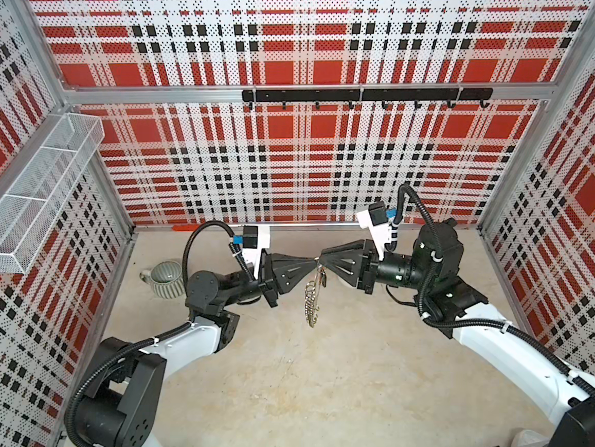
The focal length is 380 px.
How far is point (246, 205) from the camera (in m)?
1.254
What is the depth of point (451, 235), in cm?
58.2
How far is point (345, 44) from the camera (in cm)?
85.4
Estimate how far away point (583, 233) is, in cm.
86.0
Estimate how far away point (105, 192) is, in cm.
112.5
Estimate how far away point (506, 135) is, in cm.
103.9
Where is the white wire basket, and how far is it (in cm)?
(75, 141), 91.9 cm
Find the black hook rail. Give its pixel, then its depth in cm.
(317, 97), 91.0 cm
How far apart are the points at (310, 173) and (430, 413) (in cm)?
73.3
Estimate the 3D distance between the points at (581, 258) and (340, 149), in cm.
65.4
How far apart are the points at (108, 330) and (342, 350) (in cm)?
62.7
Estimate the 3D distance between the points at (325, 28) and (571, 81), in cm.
58.8
